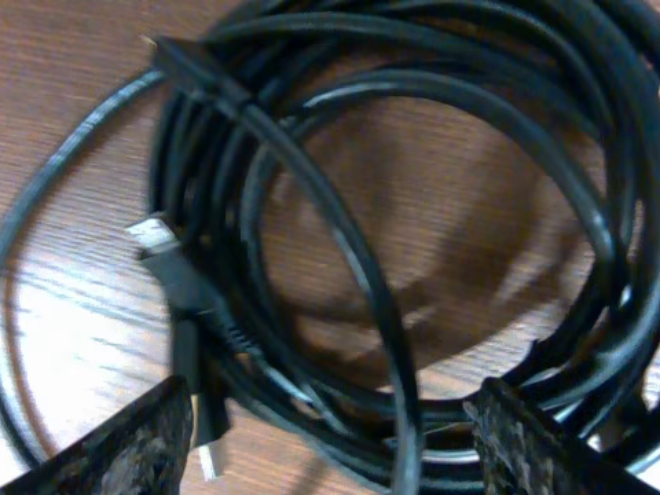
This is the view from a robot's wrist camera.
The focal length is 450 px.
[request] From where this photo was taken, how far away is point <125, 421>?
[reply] ~0.073 m
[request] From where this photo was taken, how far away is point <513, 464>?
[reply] ~0.075 m
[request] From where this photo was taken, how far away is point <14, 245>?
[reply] ~0.168 m
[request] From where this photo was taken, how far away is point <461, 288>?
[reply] ~0.130 m
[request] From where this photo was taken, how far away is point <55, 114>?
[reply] ~0.154 m
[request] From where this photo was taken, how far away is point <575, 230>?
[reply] ~0.120 m
